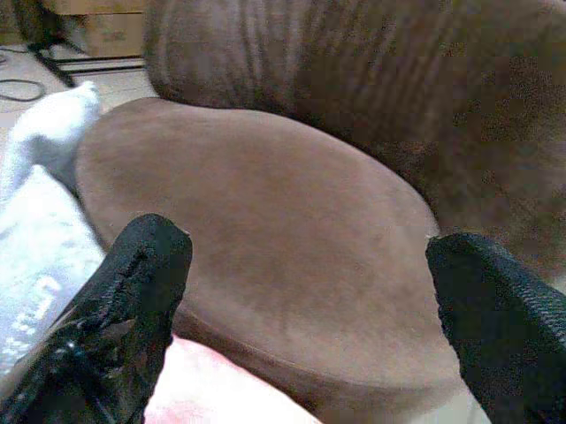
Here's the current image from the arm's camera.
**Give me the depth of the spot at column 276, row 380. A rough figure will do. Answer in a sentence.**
The camera is separated from the spot at column 276, row 380 by 16 inches.

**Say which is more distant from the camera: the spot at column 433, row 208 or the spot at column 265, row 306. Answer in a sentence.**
Of the spot at column 433, row 208 and the spot at column 265, row 306, the more distant from the viewpoint is the spot at column 433, row 208.

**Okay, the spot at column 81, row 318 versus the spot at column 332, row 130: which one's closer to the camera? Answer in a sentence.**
Depth-wise, of the spot at column 81, row 318 and the spot at column 332, row 130, the nearer is the spot at column 81, row 318.

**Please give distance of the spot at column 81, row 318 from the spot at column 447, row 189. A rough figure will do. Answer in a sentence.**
The 3D distance between the spot at column 81, row 318 and the spot at column 447, row 189 comes to 25 inches.

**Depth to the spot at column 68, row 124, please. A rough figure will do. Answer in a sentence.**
In camera coordinates, the spot at column 68, row 124 has a depth of 25 inches.

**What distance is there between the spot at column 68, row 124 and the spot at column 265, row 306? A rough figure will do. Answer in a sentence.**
The spot at column 68, row 124 and the spot at column 265, row 306 are 19 inches apart.

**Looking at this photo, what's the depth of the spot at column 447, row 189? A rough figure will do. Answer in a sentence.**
The estimated depth of the spot at column 447, row 189 from the camera is 24 inches.

